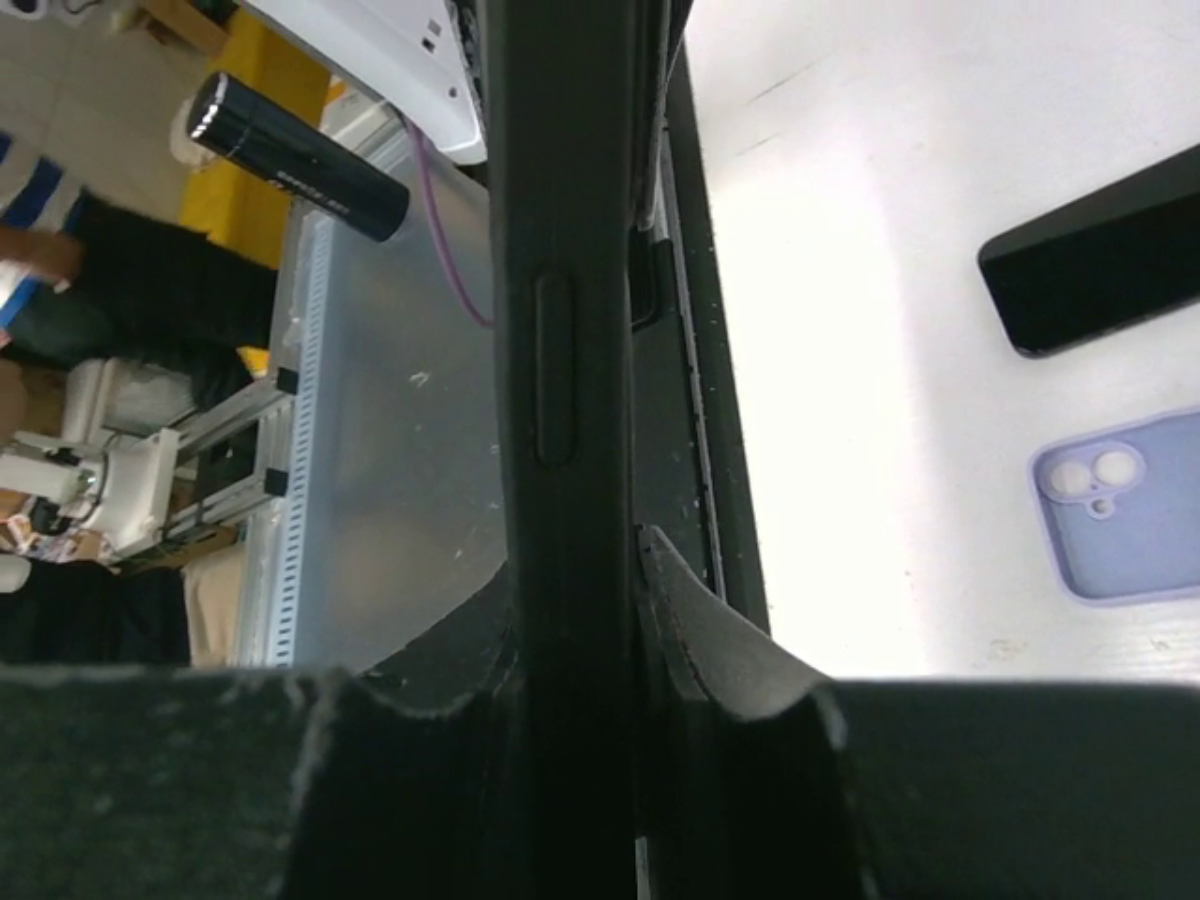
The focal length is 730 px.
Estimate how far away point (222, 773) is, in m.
0.031
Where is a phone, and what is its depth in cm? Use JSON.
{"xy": [1101, 263], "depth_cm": 33.9}
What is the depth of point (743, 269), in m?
0.478
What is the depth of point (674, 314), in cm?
50.3
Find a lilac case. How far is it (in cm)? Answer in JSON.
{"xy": [1118, 488], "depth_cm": 31.7}
